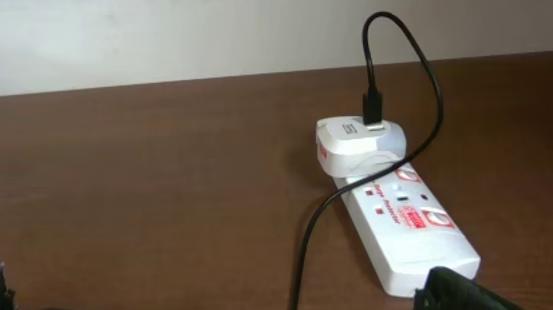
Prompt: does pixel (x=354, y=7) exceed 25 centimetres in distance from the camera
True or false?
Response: true

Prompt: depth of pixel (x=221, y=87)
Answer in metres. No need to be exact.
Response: 0.59

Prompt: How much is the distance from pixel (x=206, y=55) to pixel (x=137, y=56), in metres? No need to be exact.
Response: 0.10

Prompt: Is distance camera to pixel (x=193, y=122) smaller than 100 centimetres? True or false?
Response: true

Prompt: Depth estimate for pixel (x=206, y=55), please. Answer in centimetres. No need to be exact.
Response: 59

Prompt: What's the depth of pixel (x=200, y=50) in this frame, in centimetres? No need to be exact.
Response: 59

